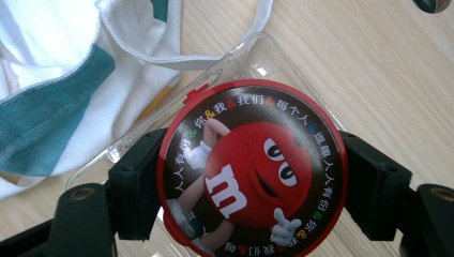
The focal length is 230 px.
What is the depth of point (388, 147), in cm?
23.7
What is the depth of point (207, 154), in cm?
7.5
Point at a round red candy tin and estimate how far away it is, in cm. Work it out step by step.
Position in the image: (253, 172)
Edge pixels: (159, 167), (346, 167)
Size in pixels = 346 - 159 = 187 px
Real size ≈ 6.2 cm
Distance = focal length * real size / size in pixels = 230 * 6.2 / 187 = 7.6 cm
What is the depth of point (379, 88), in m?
0.240
